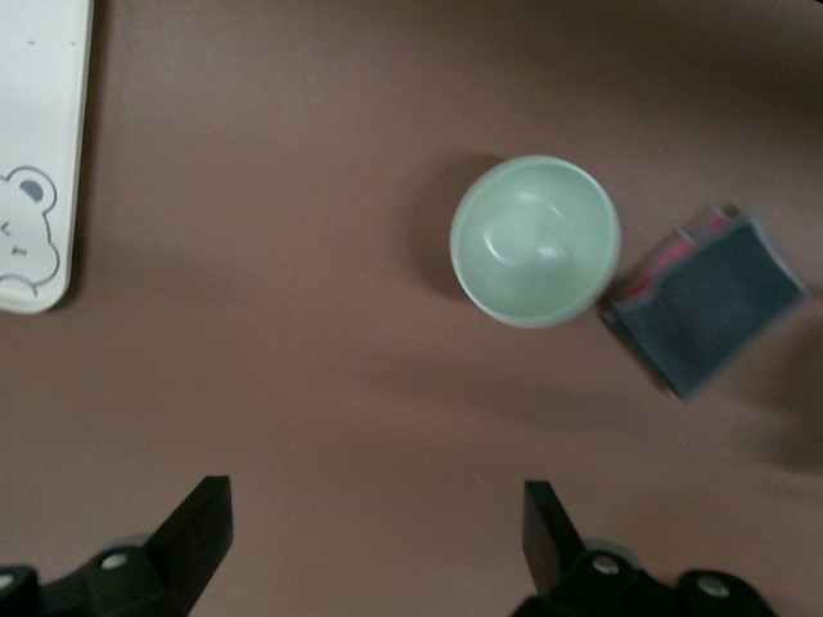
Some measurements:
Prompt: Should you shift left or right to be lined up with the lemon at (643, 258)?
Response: Not in frame.

Prompt: Relative to the TCP, is the pale green bowl at (535, 242) off to the right? (Y/N)
Response: Y.

